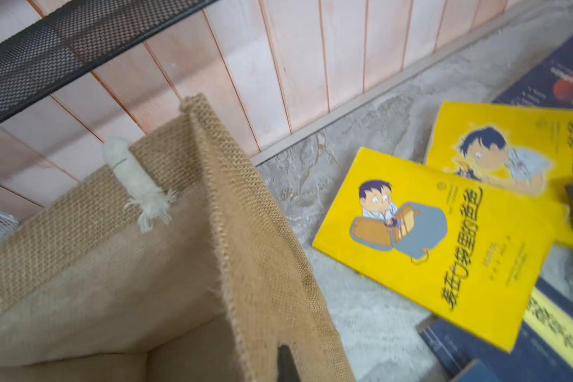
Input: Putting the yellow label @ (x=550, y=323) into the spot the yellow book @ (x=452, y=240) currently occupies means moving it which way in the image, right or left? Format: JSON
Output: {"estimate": "left"}
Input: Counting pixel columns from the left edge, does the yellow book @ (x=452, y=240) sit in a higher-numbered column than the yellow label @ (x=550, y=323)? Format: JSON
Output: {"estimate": "no"}
